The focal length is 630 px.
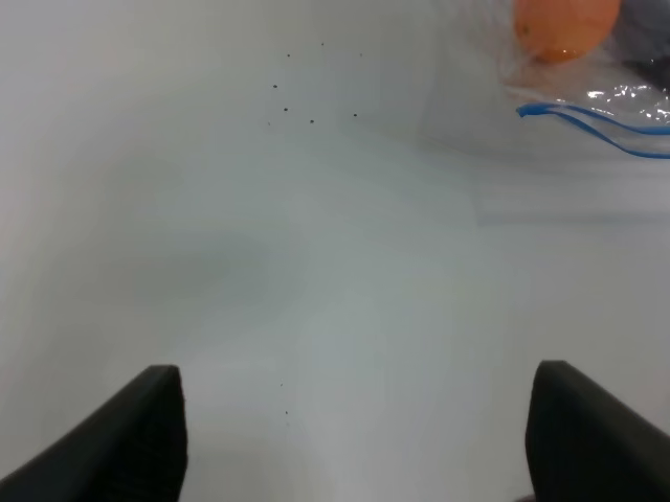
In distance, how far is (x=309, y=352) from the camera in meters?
0.417

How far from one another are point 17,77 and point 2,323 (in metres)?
0.185

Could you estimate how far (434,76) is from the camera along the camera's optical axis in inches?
19.40

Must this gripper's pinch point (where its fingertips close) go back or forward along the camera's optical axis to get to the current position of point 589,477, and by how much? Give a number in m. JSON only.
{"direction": "back", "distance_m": 0.027}

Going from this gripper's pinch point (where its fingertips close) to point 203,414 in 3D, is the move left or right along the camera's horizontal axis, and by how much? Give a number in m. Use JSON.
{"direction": "left", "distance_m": 0.089}

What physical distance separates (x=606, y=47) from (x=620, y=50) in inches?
0.43

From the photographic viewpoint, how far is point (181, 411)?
0.120 metres

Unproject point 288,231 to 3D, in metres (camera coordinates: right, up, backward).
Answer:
(-0.037, 0.016, -0.445)

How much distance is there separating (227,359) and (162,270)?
3.00 inches

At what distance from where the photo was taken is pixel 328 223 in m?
0.449

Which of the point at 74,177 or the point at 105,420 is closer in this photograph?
the point at 105,420

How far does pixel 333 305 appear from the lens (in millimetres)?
429

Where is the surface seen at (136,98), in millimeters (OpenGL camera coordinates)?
(-150, 115, -471)

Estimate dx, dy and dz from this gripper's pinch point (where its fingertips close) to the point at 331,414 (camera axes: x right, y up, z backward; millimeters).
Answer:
(-9, -71, -277)

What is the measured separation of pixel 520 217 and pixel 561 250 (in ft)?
0.120

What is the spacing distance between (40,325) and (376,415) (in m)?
0.224

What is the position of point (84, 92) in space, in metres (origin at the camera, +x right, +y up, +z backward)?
(-0.188, 0.119, -0.470)

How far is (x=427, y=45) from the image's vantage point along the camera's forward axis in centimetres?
50.3

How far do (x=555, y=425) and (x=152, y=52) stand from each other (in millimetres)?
456

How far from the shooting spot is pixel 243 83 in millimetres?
482

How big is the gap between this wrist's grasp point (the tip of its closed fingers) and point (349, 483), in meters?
0.275

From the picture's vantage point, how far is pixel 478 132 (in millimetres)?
479

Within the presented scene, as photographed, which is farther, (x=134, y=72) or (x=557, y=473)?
(x=134, y=72)

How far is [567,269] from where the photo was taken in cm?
44.6

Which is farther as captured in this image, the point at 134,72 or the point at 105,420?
the point at 134,72
